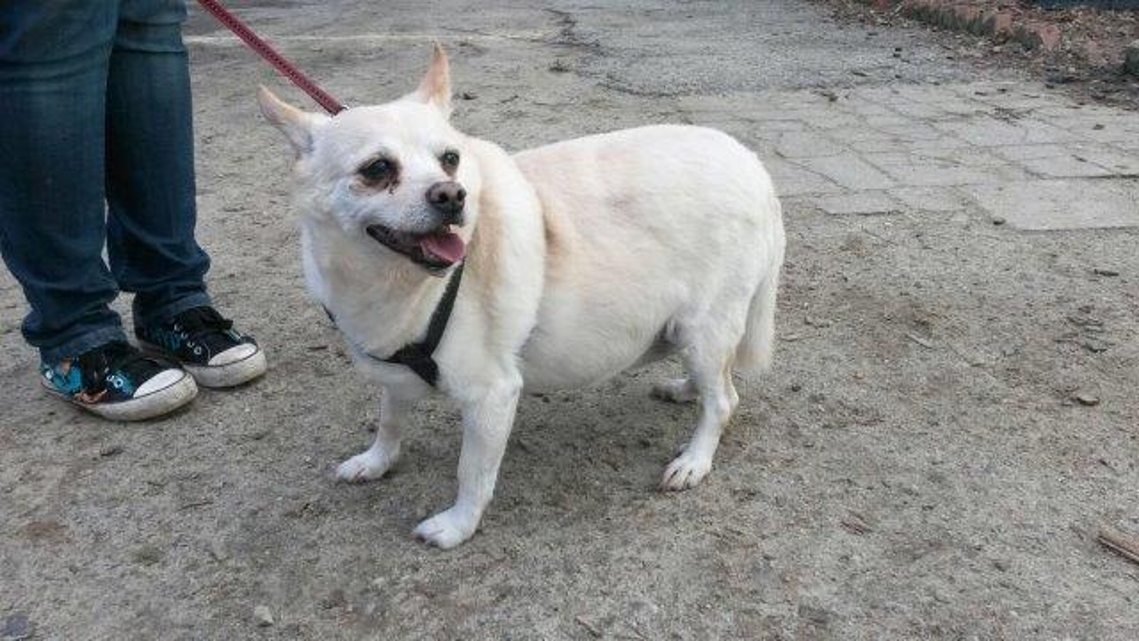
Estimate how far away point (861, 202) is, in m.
3.69
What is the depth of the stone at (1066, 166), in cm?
396.5
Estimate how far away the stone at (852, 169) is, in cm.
402.3
